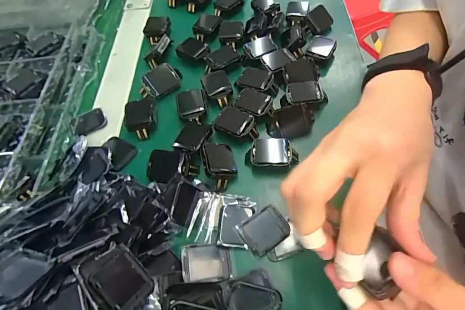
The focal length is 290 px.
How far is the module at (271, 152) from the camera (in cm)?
30.2
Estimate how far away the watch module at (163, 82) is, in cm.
35.9
